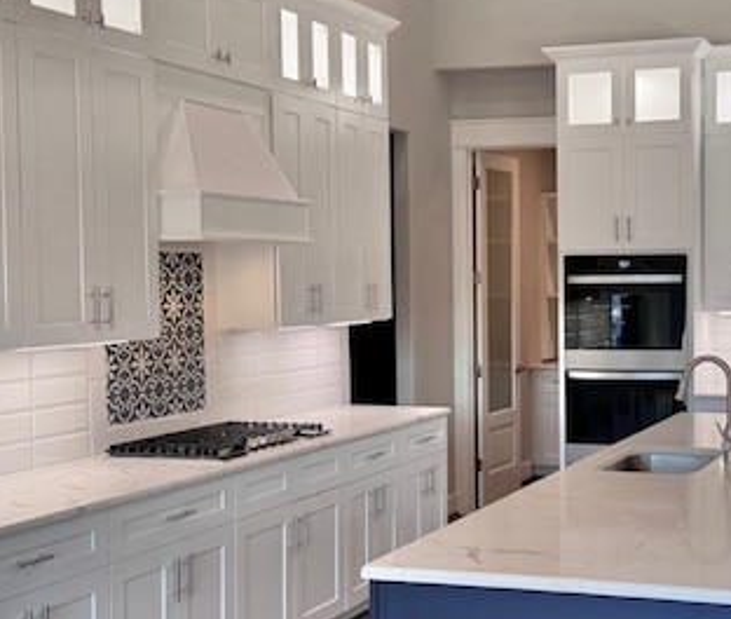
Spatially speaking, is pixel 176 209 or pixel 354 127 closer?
pixel 176 209

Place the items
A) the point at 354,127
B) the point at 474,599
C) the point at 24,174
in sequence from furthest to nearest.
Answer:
the point at 354,127, the point at 24,174, the point at 474,599

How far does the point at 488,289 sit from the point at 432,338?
705 mm

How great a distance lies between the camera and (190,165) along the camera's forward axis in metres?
4.83

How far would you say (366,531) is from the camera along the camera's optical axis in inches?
224

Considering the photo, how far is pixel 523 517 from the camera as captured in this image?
3.42 m

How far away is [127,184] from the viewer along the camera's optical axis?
4.61m

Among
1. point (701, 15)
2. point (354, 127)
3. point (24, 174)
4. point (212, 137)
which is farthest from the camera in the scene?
point (701, 15)

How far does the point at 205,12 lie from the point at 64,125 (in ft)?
3.42

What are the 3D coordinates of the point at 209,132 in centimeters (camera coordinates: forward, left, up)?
(501, 57, 65)

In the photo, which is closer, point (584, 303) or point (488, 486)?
point (584, 303)

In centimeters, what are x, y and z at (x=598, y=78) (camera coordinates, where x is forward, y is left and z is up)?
(737, -130, 129)

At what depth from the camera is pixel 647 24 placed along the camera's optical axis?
25.3 ft

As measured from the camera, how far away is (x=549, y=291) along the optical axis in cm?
993

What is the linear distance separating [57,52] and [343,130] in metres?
2.13

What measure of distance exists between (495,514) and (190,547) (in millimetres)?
1388

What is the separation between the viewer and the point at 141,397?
5.25m

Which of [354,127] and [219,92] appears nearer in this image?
[219,92]

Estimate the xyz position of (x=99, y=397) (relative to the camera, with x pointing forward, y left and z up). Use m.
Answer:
(4.99, 0.97, -0.33)

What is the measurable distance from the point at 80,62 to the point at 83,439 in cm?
137

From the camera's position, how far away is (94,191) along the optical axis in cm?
444

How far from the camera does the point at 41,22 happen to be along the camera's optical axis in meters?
4.17

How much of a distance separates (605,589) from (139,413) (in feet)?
9.52
